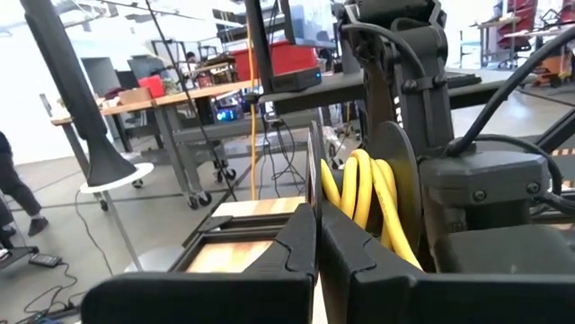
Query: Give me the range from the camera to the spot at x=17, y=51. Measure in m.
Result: I'd say 4.443 metres.
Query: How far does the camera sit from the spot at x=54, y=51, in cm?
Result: 141.1 centimetres, roughly.
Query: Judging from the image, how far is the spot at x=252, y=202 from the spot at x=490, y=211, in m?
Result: That's roughly 0.614 metres.
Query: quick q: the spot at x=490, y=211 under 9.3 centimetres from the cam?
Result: No
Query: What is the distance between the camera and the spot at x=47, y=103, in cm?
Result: The camera is 471.5 centimetres from the spot at x=47, y=103.
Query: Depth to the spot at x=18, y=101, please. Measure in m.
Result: That's 4.460 metres.
